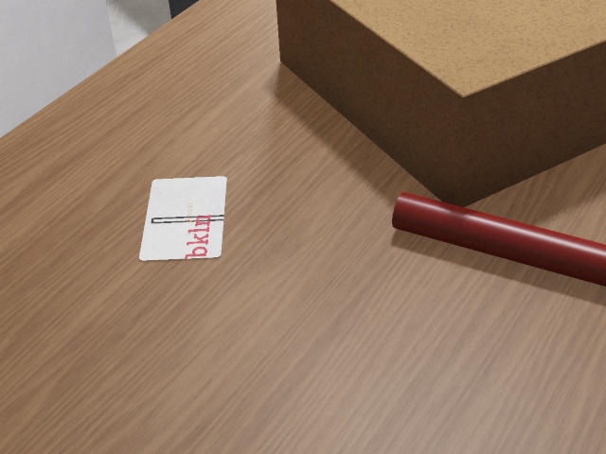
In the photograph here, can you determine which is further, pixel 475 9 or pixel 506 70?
pixel 475 9

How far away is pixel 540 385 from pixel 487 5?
281 mm

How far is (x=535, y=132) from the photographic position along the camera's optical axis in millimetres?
631

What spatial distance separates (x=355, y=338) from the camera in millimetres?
552

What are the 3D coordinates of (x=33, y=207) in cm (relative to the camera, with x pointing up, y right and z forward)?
(1.4, -19.0, 65.8)

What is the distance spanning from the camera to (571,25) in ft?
2.069

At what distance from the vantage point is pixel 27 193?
670 millimetres

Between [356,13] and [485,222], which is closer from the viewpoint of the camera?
[485,222]

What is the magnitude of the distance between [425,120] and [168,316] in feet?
0.698

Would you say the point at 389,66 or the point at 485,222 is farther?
the point at 389,66

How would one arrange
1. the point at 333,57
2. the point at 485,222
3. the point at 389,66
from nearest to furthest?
1. the point at 485,222
2. the point at 389,66
3. the point at 333,57

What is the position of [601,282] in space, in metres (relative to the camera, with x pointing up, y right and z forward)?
(-0.034, 0.181, 0.564)

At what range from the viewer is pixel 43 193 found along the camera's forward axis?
0.670 meters

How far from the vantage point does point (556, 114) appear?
632 millimetres

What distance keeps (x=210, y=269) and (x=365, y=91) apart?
18.1cm

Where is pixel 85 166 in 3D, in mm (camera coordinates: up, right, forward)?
(45, -161, 691)

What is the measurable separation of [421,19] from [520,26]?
6.7cm

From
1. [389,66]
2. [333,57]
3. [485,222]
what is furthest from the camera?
[333,57]

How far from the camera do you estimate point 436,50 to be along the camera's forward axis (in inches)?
24.15

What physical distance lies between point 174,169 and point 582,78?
294 millimetres

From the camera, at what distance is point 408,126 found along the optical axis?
64.3 cm

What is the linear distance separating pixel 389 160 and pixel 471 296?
0.147 m

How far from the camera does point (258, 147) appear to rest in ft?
2.298
